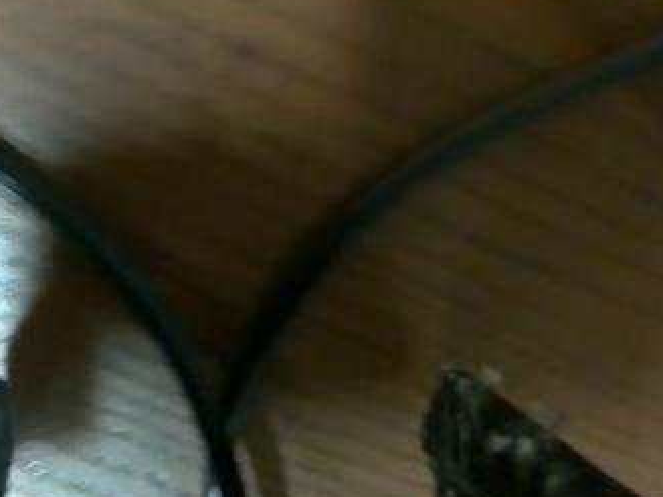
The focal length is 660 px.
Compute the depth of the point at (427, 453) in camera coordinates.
0.109m.
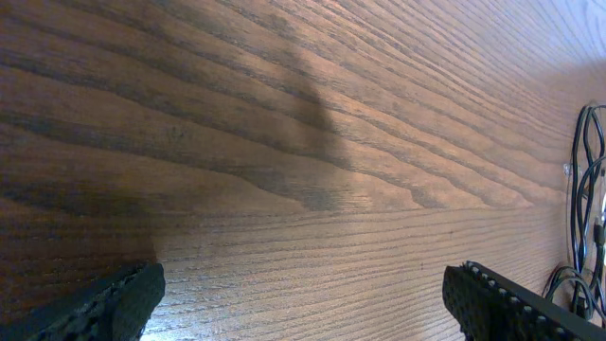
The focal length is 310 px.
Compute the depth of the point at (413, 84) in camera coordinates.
0.186m.
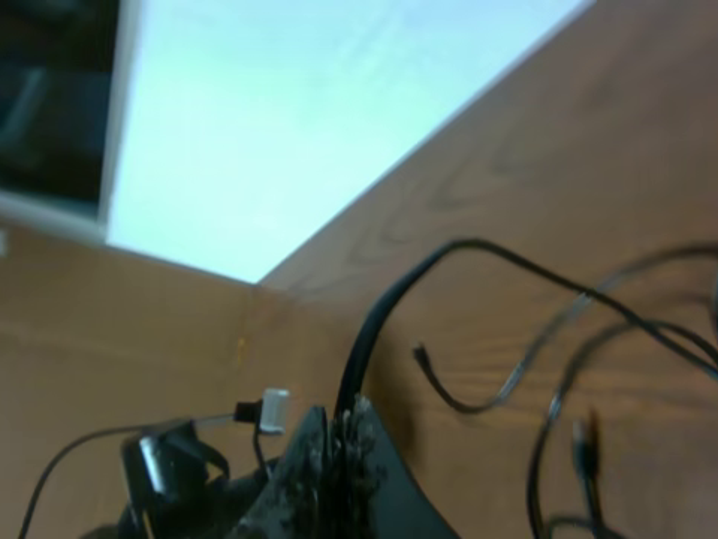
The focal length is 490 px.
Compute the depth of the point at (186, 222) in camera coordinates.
0.922m.
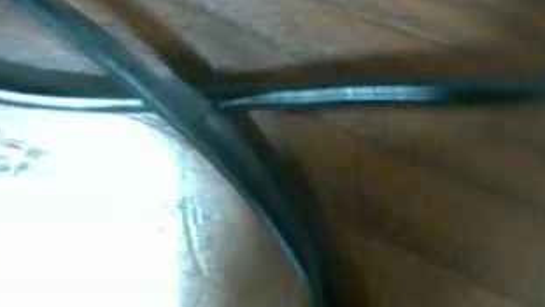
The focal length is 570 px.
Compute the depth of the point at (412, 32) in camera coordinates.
0.085m.
